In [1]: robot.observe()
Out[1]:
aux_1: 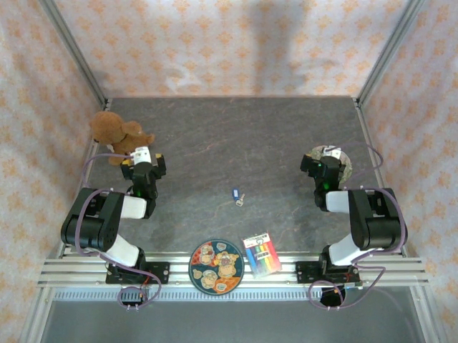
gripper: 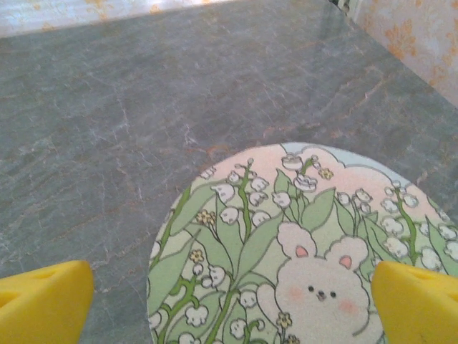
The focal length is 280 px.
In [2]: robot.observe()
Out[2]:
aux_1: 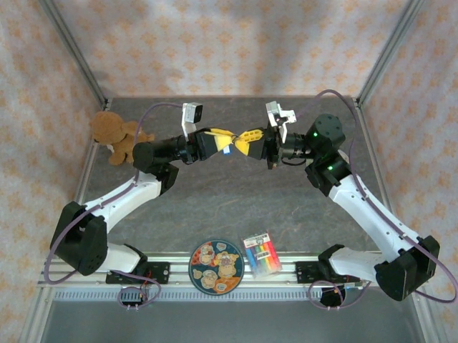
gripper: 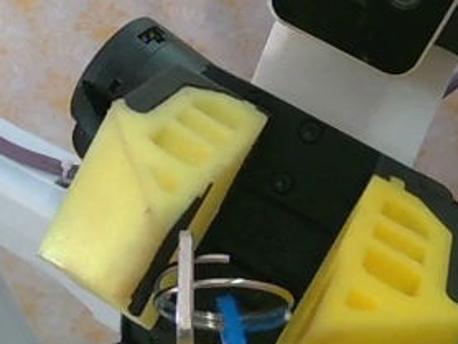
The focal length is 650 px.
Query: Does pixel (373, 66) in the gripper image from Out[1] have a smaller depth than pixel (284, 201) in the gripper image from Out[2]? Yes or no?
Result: No.
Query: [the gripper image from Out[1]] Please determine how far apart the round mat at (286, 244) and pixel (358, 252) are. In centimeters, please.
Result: 4.1
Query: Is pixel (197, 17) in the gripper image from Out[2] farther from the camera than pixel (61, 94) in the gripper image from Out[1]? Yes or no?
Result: Yes.
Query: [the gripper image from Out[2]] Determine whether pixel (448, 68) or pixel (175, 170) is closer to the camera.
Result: pixel (175, 170)
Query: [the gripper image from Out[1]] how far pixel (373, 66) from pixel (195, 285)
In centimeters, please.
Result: 26.0
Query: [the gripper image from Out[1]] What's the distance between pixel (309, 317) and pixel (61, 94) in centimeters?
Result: 28.0
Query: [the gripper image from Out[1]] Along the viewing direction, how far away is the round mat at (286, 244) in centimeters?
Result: 16.2
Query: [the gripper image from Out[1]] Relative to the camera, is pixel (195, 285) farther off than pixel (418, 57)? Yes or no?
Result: No.
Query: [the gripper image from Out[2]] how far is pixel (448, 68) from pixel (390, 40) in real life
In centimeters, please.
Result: 2.0
